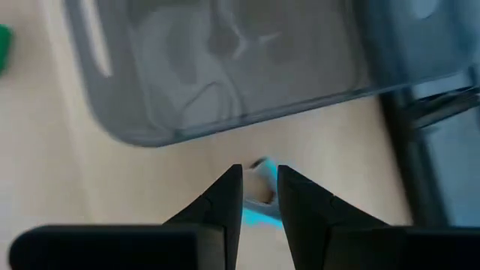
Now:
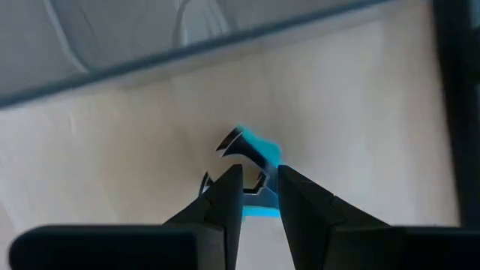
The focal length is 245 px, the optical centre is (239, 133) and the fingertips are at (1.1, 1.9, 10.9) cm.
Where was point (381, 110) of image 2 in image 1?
[348, 162]
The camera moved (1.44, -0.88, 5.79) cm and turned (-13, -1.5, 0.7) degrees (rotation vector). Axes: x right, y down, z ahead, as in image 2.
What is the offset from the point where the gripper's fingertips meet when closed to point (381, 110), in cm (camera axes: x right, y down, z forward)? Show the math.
Same point in image 1: (348, 162)
Lens distortion: small
With the camera's turn undone = (348, 162) rotated by (13, 1.5, -0.7) degrees = (356, 105)
Shift in x = 356 - 381 = -25 px
Pixels from centre = 356 - 239 = 117 px
Depth = (focal length * move right - pixels from centre * move ahead) / shift = (245 * 1.44 - 117 * 5.79) / (-25) = (352.8 - 677.43) / (-25) = -324.63 / (-25) = 13.0 cm
Right of the camera = (x - centre x) * depth / focal length = (381 - 239) * 13.0 / 245 = 7.5 cm
Down from the camera = (y - centre y) * depth / focal length = (110 - 133) * 13.0 / 245 = -1.2 cm
Offset = (right, down, depth) - fingertips = (7.5, -1.2, 13.0) - (1.1, 1.9, 10.9) = (6.4, -3.1, 2.1) cm
Would the fingertips close on that exact spot? no
